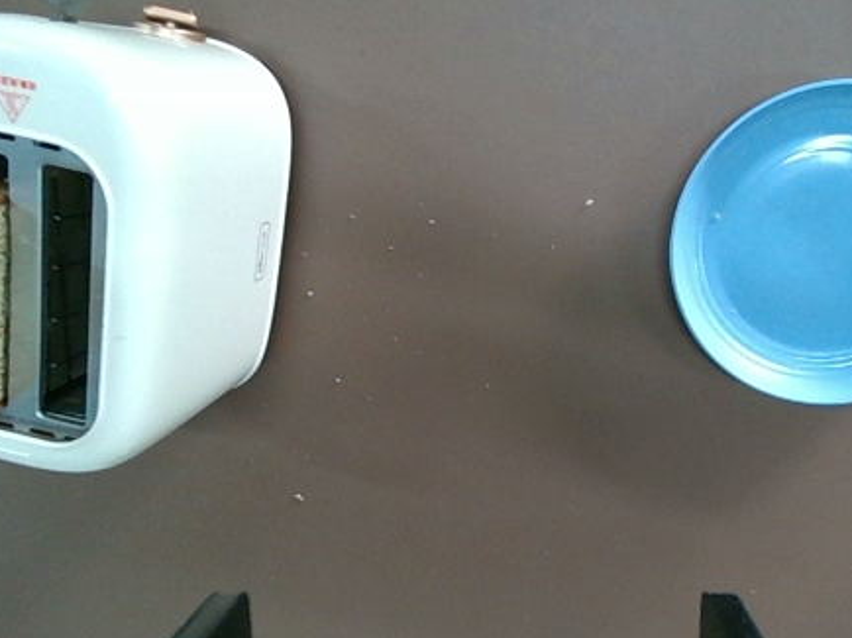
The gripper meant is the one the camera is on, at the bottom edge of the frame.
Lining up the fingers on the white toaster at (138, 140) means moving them 164 millimetres left and 127 millimetres up.
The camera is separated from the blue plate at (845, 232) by 470 millimetres.
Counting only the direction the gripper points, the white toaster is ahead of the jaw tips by 186 millimetres.
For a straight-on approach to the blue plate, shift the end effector 207 millimetres right and 89 millimetres up.
